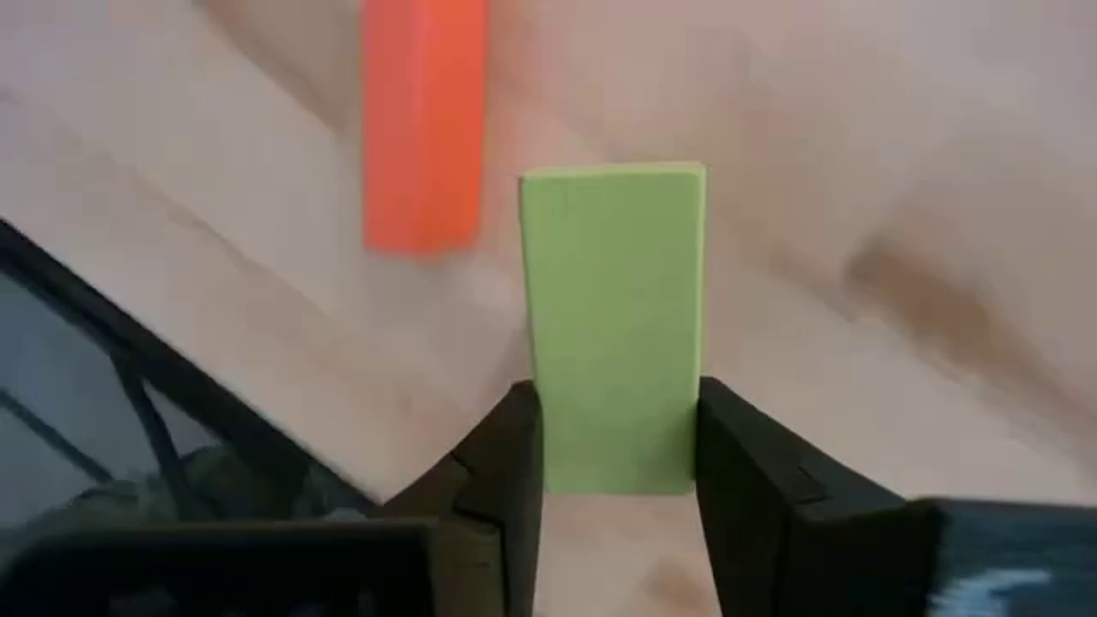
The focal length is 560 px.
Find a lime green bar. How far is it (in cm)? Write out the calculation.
Position in the image: (611, 216)
Endpoints: (532, 328), (700, 328)
Apparent span = 700 - 532 = 168 px
Actual span ≈ 2.7 cm
Distance = focal length · actual span / apparent span = 560 · 2.7 / 168 = 9.0 cm
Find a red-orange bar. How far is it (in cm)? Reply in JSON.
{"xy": [424, 35], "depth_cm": 11.3}
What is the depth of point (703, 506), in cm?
9.2
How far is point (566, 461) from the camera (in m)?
0.101
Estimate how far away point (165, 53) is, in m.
0.165
